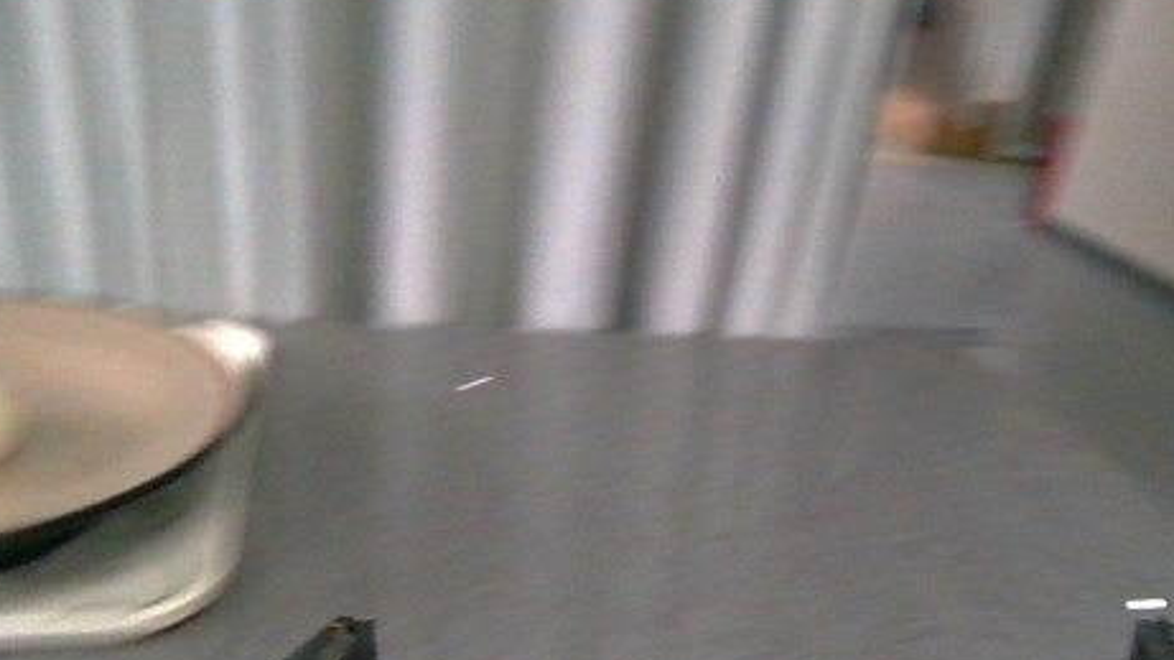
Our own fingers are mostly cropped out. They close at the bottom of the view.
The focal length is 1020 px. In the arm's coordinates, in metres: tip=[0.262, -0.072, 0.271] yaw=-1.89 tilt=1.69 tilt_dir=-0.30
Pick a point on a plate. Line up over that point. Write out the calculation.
Plate: pixel (123, 398)
Going straight down, the gripper lands: below the picture
Error right in the picture: about -0.231 m
Error up in the picture: about 0.333 m
Picture right, in the arm's axes = (cos(yaw), sin(yaw)) = (cos(-1.89), sin(-1.89)) = (-0.314, -0.949)
Picture up, in the arm's axes = (-sin(yaw), cos(yaw)) = (0.949, -0.314)
Move = error right * picture right + error up * picture up = -0.231 * (-0.314, -0.949) + 0.333 * (0.949, -0.314) = (0.389, 0.115) m
New position = tip + move = (0.262, -0.072) + (0.389, 0.115) = (0.651, 0.043) m
Length of the move = sqrt(0.389^2 + 0.115^2) = 0.406 m
Lined up already (within 0.02 m)? 0.406 >= 0.02, so no
